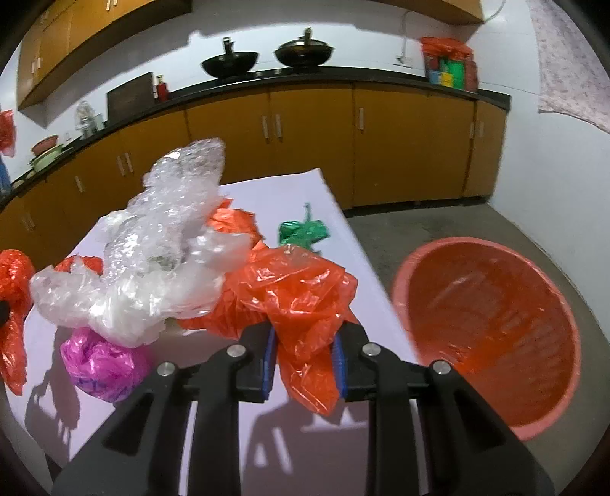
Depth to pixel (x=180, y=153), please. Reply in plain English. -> About 18.6 centimeters.
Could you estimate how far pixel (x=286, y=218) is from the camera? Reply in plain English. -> It's about 33.6 centimeters away.
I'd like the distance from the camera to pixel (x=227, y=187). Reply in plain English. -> It's 45.7 centimeters away.
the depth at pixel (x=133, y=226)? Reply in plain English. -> 18.6 centimeters from the camera.
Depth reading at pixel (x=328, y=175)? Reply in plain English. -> I'd estimate 110.6 centimeters.
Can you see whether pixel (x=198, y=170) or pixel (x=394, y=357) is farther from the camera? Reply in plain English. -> Pixel (x=198, y=170) sits farther back.
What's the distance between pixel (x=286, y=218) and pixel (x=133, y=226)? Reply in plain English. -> Close to 20.8 centimeters.
